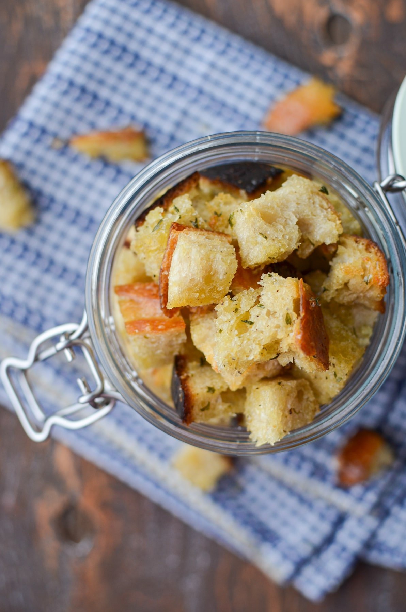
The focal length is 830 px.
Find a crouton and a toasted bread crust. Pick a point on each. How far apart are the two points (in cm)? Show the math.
Crouton: at (270, 327), depth ≈ 23.0 cm
Toasted bread crust: at (169, 257), depth ≈ 23.9 cm
Difference in the image plane ≈ 3.5 cm
Depth difference = 23.9 − 23.0 = 0.9 cm
Total distance = √(difference in the image plane² + depth difference²) = √(3.5² + 0.9²) = 3.6 cm
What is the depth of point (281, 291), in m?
0.231
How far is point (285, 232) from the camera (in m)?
0.240
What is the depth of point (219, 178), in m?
0.265
